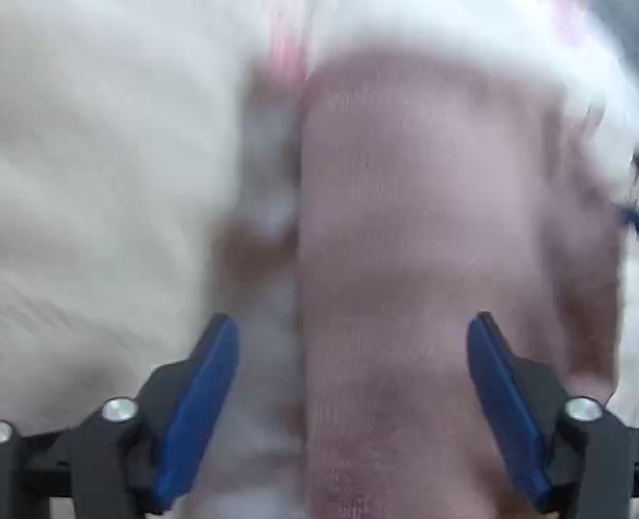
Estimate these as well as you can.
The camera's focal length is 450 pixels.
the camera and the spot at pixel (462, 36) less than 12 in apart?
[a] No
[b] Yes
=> a
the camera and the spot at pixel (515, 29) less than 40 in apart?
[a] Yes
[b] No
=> a
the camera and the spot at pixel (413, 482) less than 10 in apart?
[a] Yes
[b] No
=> a
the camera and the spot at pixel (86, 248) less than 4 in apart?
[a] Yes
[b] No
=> b
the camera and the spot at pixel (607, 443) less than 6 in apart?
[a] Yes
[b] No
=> a
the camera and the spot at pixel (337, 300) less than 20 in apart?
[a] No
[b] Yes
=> b
